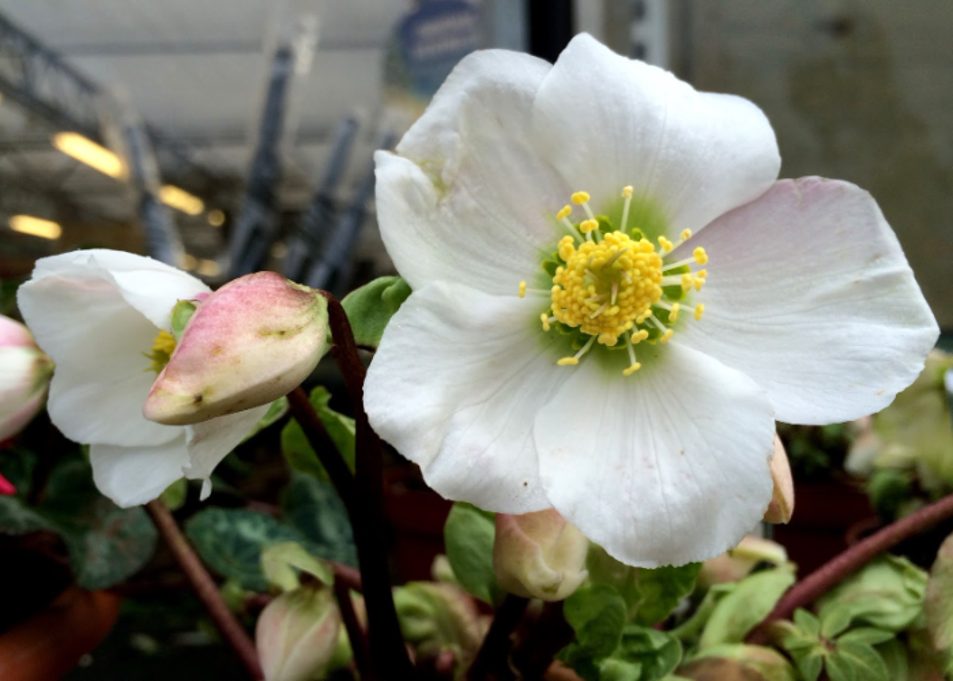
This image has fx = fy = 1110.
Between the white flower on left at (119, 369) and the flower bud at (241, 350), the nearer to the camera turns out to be the flower bud.
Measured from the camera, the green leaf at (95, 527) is 0.226 meters away.
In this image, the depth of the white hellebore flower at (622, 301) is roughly 0.167 meters.
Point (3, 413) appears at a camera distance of 0.179 meters.
